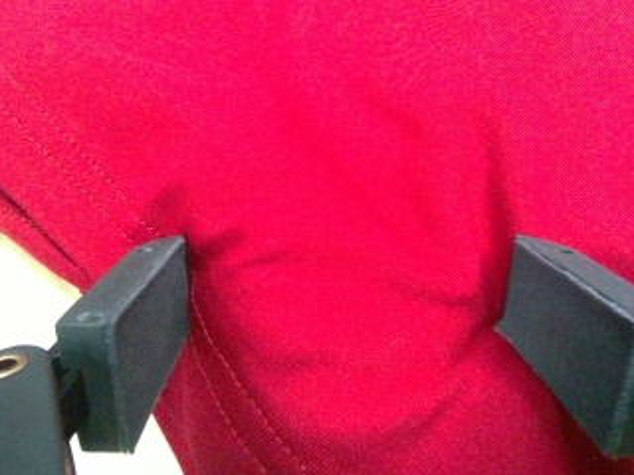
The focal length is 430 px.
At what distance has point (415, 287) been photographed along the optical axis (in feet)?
0.34

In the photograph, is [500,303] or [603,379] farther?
[500,303]

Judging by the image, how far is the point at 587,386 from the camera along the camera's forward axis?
0.07 m

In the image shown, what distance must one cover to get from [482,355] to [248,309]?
5.4cm

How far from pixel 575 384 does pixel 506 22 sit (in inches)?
4.58

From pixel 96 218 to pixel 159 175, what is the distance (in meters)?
0.02

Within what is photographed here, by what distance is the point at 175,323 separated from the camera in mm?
89

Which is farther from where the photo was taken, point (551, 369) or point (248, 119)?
point (248, 119)

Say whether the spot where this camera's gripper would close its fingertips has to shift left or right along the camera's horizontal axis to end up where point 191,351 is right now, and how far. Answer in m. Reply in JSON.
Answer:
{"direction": "left", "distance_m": 0.037}

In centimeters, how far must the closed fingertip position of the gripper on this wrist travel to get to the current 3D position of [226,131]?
4.9

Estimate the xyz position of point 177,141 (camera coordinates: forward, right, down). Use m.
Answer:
(0.116, -0.038, -0.026)

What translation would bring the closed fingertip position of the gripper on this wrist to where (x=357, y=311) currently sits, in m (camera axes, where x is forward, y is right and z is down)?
(-0.013, 0.003, 0.011)

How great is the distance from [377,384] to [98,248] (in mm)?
76

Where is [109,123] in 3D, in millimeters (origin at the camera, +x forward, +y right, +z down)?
(119, -58, -32)

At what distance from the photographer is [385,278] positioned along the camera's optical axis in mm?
105

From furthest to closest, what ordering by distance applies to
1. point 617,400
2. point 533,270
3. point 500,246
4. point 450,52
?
point 450,52
point 500,246
point 533,270
point 617,400

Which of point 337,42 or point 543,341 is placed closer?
point 543,341

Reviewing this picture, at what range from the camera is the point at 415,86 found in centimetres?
12.8

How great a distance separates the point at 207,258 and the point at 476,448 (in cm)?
7.4

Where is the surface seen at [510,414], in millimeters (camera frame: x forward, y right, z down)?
(93, 42, 38)

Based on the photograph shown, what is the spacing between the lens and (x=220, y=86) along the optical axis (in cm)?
13.1

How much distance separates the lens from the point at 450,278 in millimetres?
100

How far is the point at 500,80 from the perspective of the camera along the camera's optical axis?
12.9 centimetres

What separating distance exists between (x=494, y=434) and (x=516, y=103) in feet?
0.30

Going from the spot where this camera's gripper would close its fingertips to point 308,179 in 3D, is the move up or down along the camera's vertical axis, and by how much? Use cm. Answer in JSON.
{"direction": "up", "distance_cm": 2.2}

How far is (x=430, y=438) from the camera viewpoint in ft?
0.30

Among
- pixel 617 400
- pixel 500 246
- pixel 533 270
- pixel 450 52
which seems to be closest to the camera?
pixel 617 400
